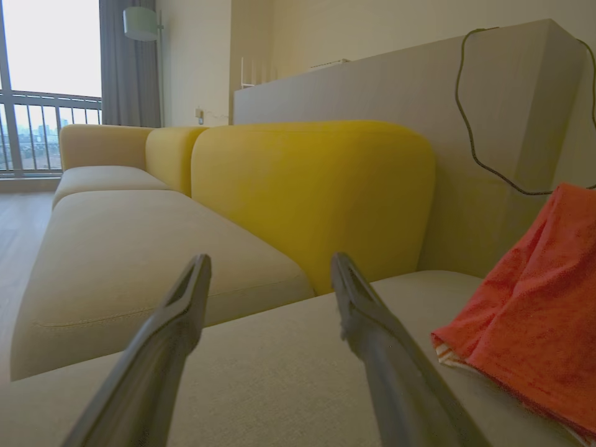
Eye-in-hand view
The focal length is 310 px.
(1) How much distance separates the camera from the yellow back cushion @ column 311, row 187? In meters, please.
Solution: Around 0.737 m
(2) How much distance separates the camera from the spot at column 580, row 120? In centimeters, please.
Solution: Around 70.6 cm
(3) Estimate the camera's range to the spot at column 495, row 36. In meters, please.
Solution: Around 0.660 m
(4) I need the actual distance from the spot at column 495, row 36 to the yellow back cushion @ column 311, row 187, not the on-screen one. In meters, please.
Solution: Around 0.507 m
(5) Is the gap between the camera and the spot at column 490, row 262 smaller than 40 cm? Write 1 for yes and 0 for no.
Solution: 0
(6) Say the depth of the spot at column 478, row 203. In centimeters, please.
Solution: Around 73.7 cm
